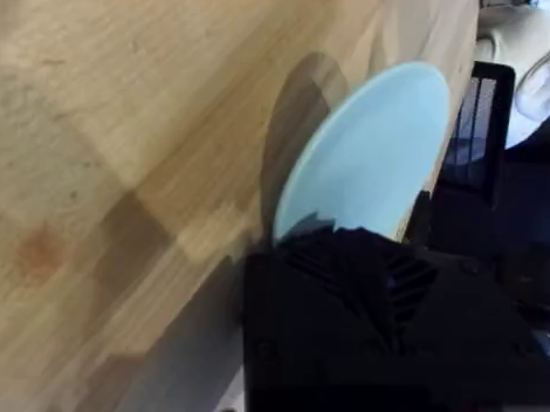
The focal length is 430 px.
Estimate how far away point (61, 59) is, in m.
0.089
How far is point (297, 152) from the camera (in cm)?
19.1
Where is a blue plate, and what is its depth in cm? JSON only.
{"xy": [363, 167], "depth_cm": 18.9}
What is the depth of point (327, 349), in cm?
12.5
